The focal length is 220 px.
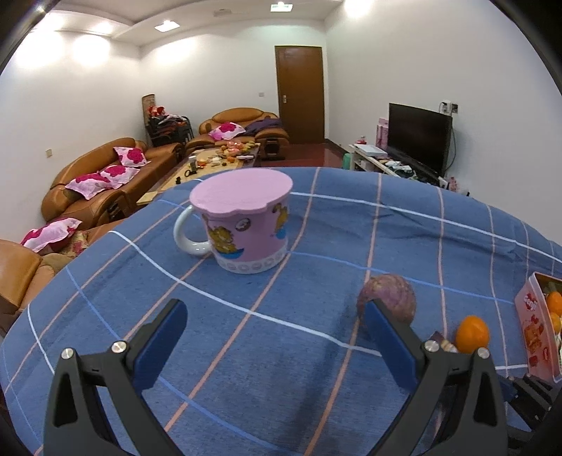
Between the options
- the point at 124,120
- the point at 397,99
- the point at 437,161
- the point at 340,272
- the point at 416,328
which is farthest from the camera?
the point at 124,120

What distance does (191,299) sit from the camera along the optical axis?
0.193 meters

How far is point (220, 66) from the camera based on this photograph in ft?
9.490

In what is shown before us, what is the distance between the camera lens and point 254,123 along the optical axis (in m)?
3.061

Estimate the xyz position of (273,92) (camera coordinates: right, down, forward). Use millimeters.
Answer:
(-30, -2720, 3289)

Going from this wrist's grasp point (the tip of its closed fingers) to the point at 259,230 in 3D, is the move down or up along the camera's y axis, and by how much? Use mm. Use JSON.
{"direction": "up", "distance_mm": 43}

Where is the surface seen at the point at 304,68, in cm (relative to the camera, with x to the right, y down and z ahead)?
(55.1, -319.5, 303.9)

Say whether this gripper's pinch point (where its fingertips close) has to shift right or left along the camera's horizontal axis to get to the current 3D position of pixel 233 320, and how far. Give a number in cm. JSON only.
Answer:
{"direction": "left", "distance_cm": 3.5}

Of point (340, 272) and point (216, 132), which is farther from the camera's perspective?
point (216, 132)

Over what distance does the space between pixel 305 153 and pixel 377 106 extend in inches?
63.25

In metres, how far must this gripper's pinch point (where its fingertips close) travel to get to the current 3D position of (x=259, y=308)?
0.059

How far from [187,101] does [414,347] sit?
442.5 cm

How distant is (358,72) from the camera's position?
6.796 ft

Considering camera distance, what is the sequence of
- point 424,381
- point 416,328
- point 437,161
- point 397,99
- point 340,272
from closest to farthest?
point 424,381 → point 416,328 → point 340,272 → point 437,161 → point 397,99

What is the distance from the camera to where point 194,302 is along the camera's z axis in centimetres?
19.0

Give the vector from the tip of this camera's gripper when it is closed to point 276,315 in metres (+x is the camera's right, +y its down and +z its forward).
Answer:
(0.002, 0.029, 0.045)

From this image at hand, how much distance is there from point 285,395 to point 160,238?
0.227m

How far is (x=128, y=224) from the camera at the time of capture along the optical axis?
0.851 feet

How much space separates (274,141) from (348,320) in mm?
3098

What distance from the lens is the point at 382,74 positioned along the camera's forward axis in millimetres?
1618

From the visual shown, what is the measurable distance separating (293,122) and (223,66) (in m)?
1.766

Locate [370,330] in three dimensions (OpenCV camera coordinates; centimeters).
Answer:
(5.0, 4.7, 9.7)

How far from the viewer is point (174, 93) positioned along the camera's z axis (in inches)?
120.25

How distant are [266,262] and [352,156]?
2286 mm

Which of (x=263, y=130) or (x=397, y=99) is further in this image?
(x=263, y=130)

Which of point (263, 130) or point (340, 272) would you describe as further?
point (263, 130)

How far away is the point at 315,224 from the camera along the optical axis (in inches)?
10.64
